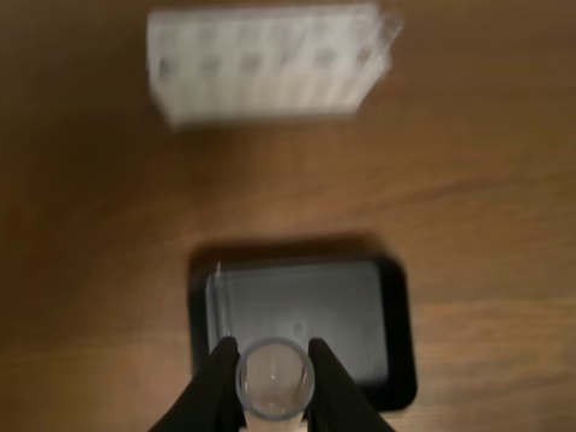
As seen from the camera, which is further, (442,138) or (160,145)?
(442,138)

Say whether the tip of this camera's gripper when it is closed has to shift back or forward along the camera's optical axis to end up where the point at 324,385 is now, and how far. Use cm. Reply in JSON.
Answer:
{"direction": "back", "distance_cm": 2.3}

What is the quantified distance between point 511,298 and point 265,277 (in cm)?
24.1

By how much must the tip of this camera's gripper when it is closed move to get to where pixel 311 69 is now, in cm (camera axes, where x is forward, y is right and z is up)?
(21.0, 2.2, 15.2)

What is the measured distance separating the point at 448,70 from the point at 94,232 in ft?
1.245

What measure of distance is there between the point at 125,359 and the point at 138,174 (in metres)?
0.167

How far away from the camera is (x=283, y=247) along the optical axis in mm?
361

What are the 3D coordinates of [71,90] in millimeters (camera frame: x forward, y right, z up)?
(355, -204, 118)

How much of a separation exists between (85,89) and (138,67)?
0.175 ft

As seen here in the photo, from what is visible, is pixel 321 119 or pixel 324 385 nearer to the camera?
pixel 324 385

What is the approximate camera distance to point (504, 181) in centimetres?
39.5

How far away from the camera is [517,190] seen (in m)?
0.396

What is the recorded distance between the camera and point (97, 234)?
0.346 m

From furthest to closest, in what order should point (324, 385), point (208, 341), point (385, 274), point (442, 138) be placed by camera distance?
point (442, 138)
point (385, 274)
point (208, 341)
point (324, 385)

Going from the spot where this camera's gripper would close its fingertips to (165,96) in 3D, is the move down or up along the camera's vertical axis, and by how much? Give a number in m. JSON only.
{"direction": "up", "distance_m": 0.137}

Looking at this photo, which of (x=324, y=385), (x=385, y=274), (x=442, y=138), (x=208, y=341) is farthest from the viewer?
(x=442, y=138)

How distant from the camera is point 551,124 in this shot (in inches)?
16.01

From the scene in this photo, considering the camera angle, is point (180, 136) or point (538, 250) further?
point (538, 250)

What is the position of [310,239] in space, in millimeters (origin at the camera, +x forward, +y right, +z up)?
(365, 20, -22)

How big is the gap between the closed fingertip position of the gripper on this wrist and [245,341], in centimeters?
26.5

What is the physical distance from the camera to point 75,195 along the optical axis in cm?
34.7

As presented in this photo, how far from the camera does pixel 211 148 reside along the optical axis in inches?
14.39

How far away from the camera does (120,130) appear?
357 mm

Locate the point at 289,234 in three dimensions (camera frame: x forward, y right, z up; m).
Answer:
(0.363, 0.001, -0.017)

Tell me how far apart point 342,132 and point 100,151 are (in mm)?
230

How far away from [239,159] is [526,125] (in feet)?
0.963

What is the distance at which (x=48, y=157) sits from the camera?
34.8cm
